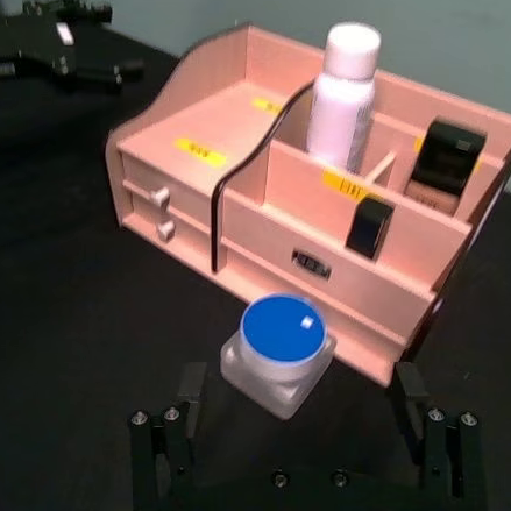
the white bottle seen at x=342, y=97 width (real):
4.1 centimetres
est. distance the black-capped bottle seen at x=444, y=162 to the white bottle seen at x=342, y=97:
8.1 centimetres
physical length of the white bottle seen at x=342, y=97:
9.8 centimetres
range the tiered storage box seen at x=171, y=127 to the blue-lidded jar seen at x=276, y=354:
22.3 centimetres
